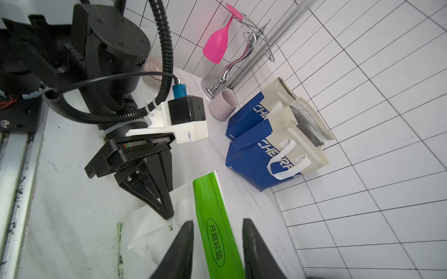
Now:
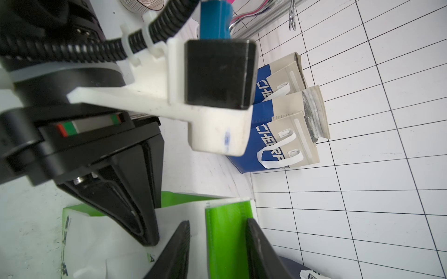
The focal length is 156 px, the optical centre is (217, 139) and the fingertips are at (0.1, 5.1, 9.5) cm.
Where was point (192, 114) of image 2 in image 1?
[173, 128]
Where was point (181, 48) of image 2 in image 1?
[166, 105]
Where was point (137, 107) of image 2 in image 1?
[152, 131]
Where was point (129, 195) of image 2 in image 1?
[154, 180]
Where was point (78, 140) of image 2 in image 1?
[130, 149]
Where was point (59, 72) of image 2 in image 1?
[121, 126]
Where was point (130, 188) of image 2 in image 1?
[154, 176]
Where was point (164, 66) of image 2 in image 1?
[162, 113]
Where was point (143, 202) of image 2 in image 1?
[161, 186]
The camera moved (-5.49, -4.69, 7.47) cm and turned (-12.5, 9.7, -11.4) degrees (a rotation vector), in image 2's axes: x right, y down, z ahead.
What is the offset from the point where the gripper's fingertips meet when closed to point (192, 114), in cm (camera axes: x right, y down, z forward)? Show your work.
Same point in image 1: (173, 128)
Lens distortion: small
Corrected for the turn = (173, 128) rotated by (12.5, -9.7, 11.4) degrees = (147, 78)
Disparity in x = 147 − 192 = -45 px
Pixels from centre = 147 − 217 = -70 px
Depth = (focal length × move right − pixels from centre × move ahead) / disparity = (156 × (-5.49) − (-70) × 7.47) / (-45) = (-856.44 − (-522.9)) / (-45) = -333.54 / (-45) = 7.4 cm
Right of the camera = (x − centre x) × depth / focal length = (192 − 217) × 7.4 / 156 = -1.2 cm
Down from the camera = (y − centre y) × depth / focal length = (114 − 139) × 7.4 / 156 = -1.2 cm
From the fingertips = (right, down, depth) − fingertips = (-1.2, -1.2, 7.4) − (0.1, 5.1, 9.5) = (-1.3, -6.3, -2.1) cm
Would closing now pinch that exact spot? no
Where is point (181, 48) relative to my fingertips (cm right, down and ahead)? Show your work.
Same point in image 1: (166, 105)
Lens distortion: small
Corrected for the turn = (166, 105) rotated by (12.5, -9.7, 11.4) degrees = (142, 49)
Disparity in x = 142 − 181 = -39 px
Pixels from centre = 142 − 217 = -75 px
Depth = (focal length × move right − pixels from centre × move ahead) / disparity = (156 × (-5.49) − (-75) × 7.47) / (-39) = (-856.44 − (-560.25)) / (-39) = -296.19 / (-39) = 7.6 cm
Right of the camera ≈ -1.7 cm
Down from the camera ≈ -4.1 cm
From the fingertips = (right, down, depth) − fingertips = (-1.7, -4.1, 7.6) − (0.1, 5.1, 9.5) = (-1.8, -9.2, -1.9) cm
Would closing now pinch that exact spot? no
